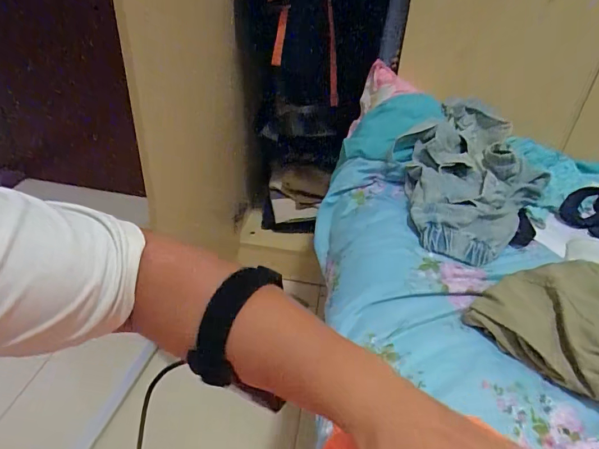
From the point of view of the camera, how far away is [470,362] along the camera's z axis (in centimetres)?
45.1

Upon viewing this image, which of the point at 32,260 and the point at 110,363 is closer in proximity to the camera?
the point at 32,260

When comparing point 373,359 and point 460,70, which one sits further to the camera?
point 460,70

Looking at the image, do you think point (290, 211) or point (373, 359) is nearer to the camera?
point (373, 359)

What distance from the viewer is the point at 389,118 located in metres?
0.770

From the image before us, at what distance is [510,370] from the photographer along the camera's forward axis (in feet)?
1.480

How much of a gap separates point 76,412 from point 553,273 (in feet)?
2.740

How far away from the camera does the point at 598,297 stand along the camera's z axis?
48.7 centimetres

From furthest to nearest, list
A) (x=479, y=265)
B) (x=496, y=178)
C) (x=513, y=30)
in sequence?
(x=513, y=30) → (x=496, y=178) → (x=479, y=265)

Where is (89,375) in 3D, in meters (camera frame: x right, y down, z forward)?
(-0.397, 0.286, 0.796)

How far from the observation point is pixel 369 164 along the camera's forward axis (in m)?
0.767

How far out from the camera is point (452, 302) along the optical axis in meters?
0.519

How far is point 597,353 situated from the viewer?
43.1 cm

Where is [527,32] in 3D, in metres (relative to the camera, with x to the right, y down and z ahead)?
(0.429, -0.361, 0.788)

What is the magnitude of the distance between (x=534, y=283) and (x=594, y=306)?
0.064 metres

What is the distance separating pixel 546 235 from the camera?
66.7cm

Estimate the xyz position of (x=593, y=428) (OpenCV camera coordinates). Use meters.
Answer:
(0.286, 0.198, 0.408)

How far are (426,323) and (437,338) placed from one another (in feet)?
0.078

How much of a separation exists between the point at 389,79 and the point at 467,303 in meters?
0.487

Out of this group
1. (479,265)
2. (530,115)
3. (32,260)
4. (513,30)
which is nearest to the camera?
(32,260)

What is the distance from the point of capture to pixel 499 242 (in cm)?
61.6

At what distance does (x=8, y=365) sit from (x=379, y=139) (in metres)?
0.779

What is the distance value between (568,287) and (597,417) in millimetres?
145
